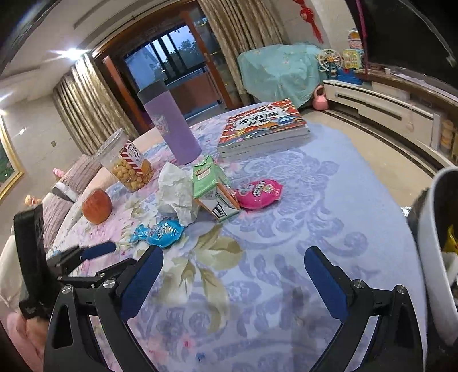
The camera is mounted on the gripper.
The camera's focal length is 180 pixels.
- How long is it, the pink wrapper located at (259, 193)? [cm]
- 5.5 cm
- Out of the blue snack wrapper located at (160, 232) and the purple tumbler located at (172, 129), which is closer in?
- The blue snack wrapper
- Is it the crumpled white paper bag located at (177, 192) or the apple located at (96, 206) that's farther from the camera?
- The apple
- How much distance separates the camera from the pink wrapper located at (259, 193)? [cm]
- 19.5 cm
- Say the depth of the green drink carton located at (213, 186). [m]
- 0.178 m
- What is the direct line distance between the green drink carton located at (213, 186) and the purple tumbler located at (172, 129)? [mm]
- 217 mm
